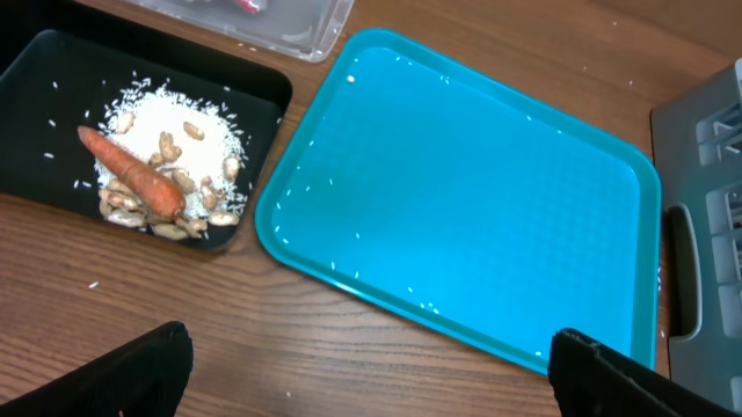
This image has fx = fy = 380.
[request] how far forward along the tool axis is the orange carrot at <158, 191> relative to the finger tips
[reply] 0.203 metres.
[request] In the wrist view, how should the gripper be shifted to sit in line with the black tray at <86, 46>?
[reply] 0.282 metres to the left and 0.055 metres up.
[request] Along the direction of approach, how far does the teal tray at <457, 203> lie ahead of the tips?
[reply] 0.288 metres.
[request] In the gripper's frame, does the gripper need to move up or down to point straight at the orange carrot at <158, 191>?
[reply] Down.
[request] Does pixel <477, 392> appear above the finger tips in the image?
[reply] No.
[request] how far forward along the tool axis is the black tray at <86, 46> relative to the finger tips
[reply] 0.330 metres.
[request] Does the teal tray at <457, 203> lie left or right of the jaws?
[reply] Right.
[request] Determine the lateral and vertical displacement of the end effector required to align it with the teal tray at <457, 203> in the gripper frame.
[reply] 0.089 metres to the right and 0.096 metres down.
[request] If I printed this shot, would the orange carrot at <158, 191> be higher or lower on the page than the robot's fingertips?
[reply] Higher.
